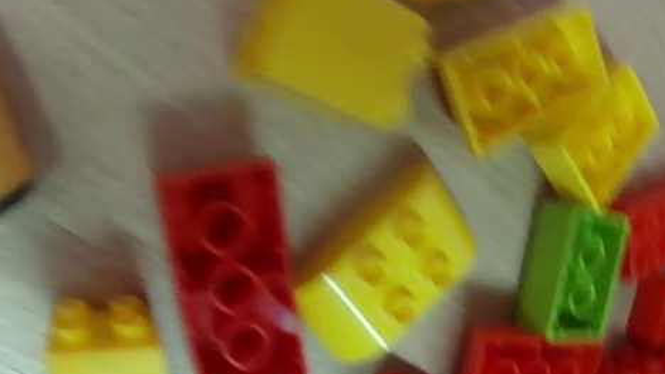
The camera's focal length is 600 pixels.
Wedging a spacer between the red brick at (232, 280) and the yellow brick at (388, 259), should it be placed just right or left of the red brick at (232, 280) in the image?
right

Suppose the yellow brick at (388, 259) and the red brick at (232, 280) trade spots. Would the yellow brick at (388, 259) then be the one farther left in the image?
yes

